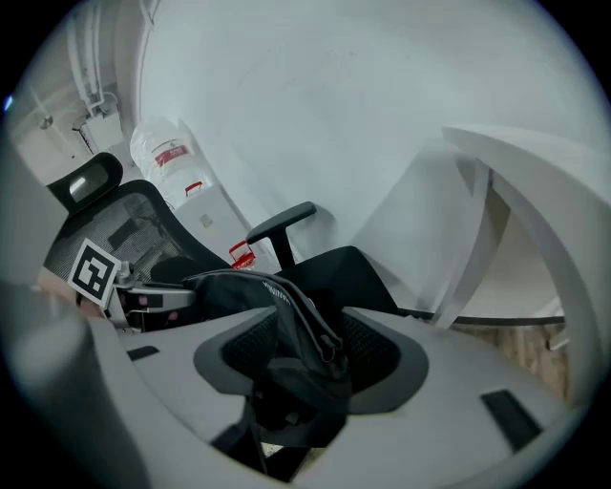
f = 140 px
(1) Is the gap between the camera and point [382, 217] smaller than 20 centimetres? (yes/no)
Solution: No
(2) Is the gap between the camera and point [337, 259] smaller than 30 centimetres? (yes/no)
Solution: No
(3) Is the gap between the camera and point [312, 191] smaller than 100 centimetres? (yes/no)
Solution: Yes
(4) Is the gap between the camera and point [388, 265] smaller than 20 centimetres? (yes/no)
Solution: No
